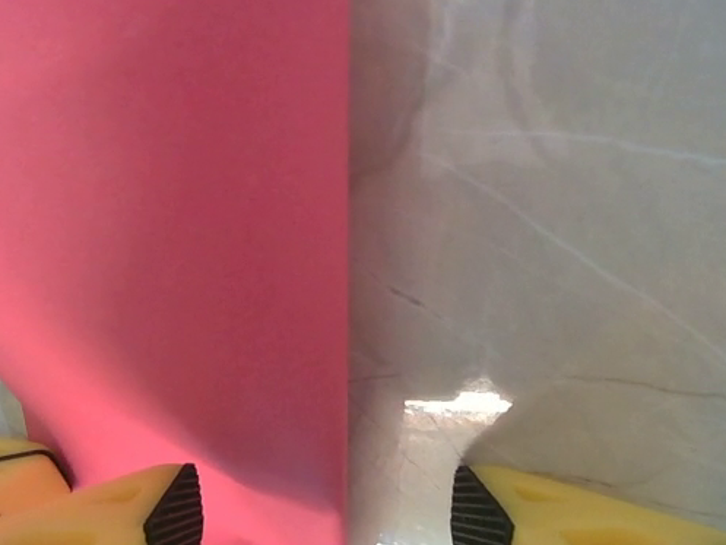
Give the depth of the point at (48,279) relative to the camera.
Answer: 11.0 cm
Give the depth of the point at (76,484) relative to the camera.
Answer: 14.0 cm
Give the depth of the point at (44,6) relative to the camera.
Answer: 8.4 cm
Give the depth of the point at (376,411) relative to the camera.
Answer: 9.5 cm
